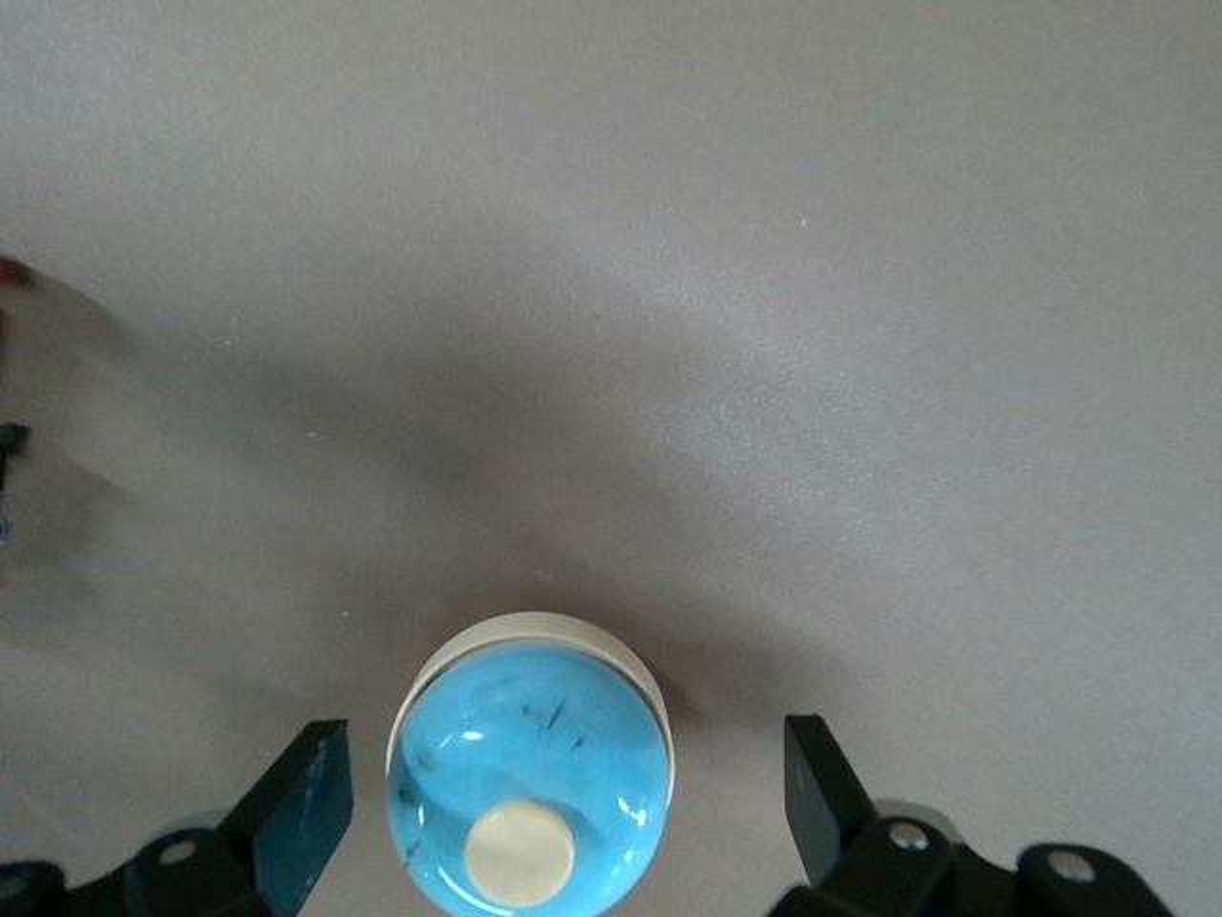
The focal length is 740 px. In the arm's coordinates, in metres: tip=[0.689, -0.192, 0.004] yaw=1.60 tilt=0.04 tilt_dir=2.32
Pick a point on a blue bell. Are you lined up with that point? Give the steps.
Blue bell: at (531, 765)
Going straight down, the gripper lands at: (566, 730)
Error right in the picture ≈ -0.006 m
Error up in the picture ≈ 0.006 m (measured in the arm's xy plane; from this camera angle, the point appears below the landing spot)
Picture right, in the arm's axes = (cos(yaw), sin(yaw)) = (cos(1.60), sin(1.60)) = (-0.029, 1.000)
Picture up, in the arm's axes = (-sin(yaw), cos(yaw)) = (-1.000, -0.029)
Move = error right · picture right + error up · picture up = -0.006 · (-0.029, 1.000) + 0.006 · (-1.000, -0.029) = (-0.006, -0.006) m
Goal = tip + move = (0.689, -0.192) + (-0.006, -0.006) = (0.683, -0.198) m
Distance to move = √((-0.006)² + (-0.006)²) = 0.008 m
Lined up (within 0.02 m)? 0.008 < 0.02, so yes
